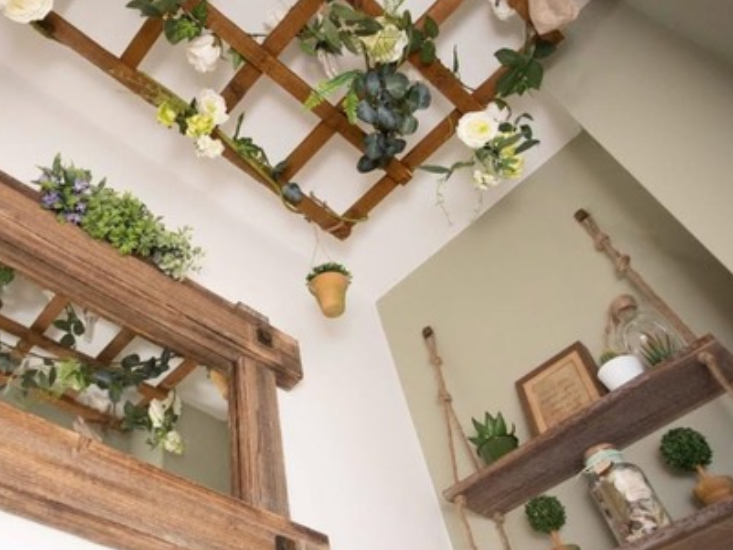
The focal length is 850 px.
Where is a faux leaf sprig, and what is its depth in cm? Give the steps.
Location: (379, 72)
Endpoints: (364, 13), (388, 161)
Apparent span = √((388 − 364)² + (161 − 13)²) = 150 px
Real span ≈ 25.3 cm
Depth = focal length × real span / apparent span = 850 × 25.3 / 150 = 143.4 cm
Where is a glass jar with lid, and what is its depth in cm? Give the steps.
Location: (622, 494)
Endpoints: (591, 448), (648, 534)
Apparent span = √((648 − 591)² + (534 − 448)²) = 103 px
Real span ≈ 14.5 cm
Depth = focal length × real span / apparent span = 850 × 14.5 / 103 = 119.7 cm
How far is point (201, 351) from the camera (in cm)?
142.5
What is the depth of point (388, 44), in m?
1.402
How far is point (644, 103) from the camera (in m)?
1.351
